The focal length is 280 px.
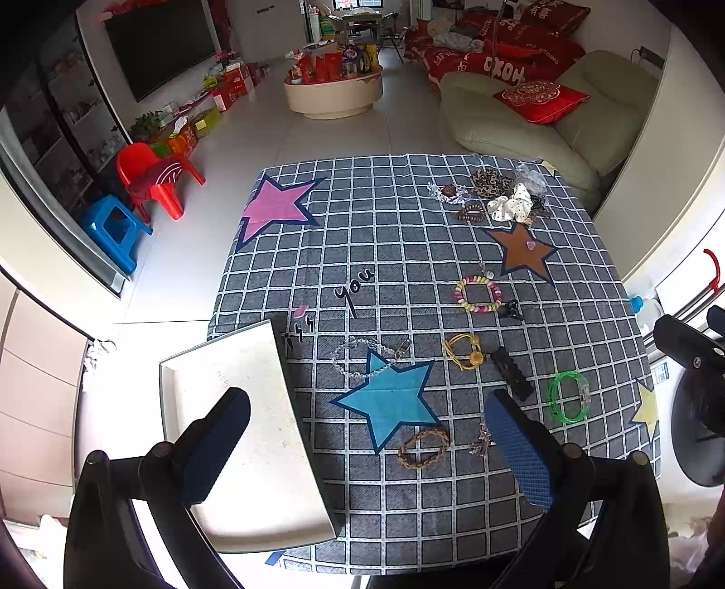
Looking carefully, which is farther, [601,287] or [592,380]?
[601,287]

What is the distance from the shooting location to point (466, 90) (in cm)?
103.0

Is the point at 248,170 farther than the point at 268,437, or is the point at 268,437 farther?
the point at 248,170

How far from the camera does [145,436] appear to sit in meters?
0.816

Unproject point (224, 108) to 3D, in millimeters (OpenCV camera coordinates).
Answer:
(-1603, -2280, 2261)

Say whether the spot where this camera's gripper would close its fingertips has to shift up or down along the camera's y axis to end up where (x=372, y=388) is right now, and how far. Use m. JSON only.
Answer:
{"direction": "down", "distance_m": 0.064}

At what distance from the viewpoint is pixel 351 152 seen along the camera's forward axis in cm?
150.6

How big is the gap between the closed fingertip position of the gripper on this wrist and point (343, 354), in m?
0.236

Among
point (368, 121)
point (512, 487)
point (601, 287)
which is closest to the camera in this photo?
point (512, 487)

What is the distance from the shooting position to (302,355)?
0.366 m

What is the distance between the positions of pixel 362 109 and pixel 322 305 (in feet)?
6.741

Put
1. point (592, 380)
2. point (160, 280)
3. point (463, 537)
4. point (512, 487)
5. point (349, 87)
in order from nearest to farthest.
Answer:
point (463, 537) → point (512, 487) → point (592, 380) → point (160, 280) → point (349, 87)

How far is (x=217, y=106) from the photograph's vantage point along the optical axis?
2201mm

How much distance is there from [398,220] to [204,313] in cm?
97.7

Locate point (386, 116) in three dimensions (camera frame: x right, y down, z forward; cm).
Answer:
(15.9, -145.8, 173.9)

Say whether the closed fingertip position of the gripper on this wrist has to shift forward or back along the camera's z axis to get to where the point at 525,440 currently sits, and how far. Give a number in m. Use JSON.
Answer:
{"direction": "back", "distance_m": 0.058}

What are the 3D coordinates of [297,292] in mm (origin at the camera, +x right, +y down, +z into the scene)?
(-104, -26, 413)

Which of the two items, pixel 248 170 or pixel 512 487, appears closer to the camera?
pixel 512 487

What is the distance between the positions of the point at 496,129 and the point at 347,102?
136.2 centimetres

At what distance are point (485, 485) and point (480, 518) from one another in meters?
0.045

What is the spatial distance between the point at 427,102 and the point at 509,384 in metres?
2.420

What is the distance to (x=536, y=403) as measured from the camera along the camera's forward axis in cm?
30.7

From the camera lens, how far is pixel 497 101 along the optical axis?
37.82 inches

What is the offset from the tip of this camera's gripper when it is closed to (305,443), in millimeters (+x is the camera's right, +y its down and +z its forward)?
(-71, 123, 166)

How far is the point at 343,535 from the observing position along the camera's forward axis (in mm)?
253

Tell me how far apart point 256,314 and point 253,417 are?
153mm

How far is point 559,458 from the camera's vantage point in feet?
0.198
